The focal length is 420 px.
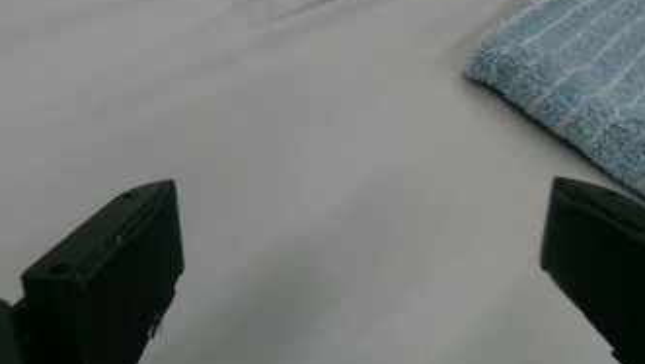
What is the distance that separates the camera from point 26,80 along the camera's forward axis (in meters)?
0.181

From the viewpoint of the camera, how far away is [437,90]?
0.209 m

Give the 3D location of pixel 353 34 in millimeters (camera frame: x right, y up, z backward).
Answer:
(16, 79, -223)

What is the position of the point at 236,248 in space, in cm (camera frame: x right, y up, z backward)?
(-3.1, -2.4, -15.3)

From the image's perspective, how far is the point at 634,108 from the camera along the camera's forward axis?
0.191 metres

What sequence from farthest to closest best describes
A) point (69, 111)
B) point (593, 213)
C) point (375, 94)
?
1. point (375, 94)
2. point (69, 111)
3. point (593, 213)

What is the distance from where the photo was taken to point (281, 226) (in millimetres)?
160

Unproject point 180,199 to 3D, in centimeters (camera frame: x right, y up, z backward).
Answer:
(-5.4, -0.7, -16.1)

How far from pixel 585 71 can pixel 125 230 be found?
0.692ft

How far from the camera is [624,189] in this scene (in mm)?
189

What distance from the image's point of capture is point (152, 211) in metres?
0.081

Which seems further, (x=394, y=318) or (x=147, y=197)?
(x=394, y=318)

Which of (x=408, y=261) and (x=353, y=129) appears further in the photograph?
(x=353, y=129)

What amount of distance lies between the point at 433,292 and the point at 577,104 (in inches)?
4.40

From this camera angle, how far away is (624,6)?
0.228 meters

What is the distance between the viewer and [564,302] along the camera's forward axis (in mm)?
158

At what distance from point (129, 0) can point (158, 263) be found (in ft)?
0.608

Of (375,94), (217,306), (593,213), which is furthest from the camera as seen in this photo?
(375,94)

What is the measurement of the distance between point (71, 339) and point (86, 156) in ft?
0.402

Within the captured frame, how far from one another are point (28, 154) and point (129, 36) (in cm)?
7.5

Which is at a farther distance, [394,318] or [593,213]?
[394,318]

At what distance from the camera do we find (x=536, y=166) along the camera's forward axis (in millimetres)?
191

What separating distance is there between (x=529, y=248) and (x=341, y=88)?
4.20 inches
